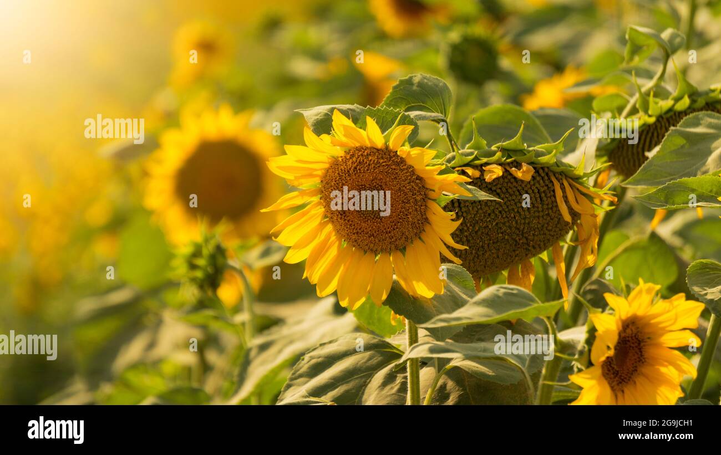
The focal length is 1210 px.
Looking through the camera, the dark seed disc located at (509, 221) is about 5 feet away.
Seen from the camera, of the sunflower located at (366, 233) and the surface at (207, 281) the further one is the surface at (207, 281).
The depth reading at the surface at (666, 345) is 5 feet.
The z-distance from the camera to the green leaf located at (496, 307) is 4 feet.
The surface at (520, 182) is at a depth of 5 feet.
